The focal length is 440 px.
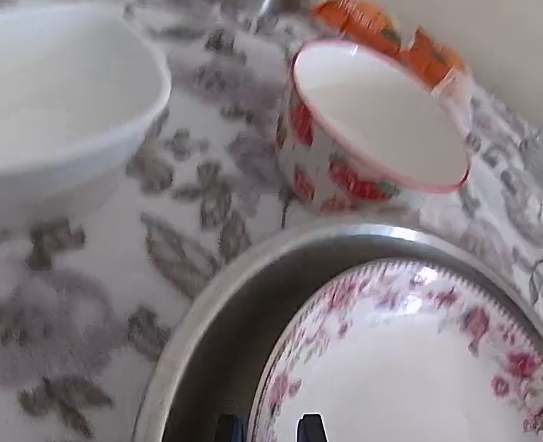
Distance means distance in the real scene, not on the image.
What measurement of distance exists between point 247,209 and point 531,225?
267 millimetres

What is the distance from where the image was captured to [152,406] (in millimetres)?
105

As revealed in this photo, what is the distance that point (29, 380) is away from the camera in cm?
14.4

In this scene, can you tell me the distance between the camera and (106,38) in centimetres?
19.5

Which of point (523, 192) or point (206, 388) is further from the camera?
point (523, 192)

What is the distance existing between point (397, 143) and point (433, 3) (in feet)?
1.029

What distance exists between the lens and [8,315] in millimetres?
155

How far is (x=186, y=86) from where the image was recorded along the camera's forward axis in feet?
0.884

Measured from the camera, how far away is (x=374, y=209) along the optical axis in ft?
0.719

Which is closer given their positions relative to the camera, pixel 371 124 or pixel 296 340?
pixel 296 340

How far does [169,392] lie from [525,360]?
7.07 inches

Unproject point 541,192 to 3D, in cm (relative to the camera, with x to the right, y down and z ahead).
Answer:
(28.7, -4.5, 40.2)

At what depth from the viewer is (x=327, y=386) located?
0.164m

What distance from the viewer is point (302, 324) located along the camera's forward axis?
144 millimetres

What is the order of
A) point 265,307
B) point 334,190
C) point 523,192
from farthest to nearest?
point 523,192 > point 334,190 > point 265,307

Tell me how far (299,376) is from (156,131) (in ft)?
0.521

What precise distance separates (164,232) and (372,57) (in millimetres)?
172

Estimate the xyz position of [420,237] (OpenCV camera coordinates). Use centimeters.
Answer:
(6.7, 0.6, 18.9)

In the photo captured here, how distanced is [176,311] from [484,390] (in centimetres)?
15.7

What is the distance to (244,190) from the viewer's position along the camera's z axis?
23.8 centimetres

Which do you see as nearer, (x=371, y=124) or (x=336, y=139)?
(x=336, y=139)

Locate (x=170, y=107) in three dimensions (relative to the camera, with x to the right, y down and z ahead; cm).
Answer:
(-6.0, -7.1, 25.5)

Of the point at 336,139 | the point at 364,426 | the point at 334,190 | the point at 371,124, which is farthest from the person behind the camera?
the point at 371,124
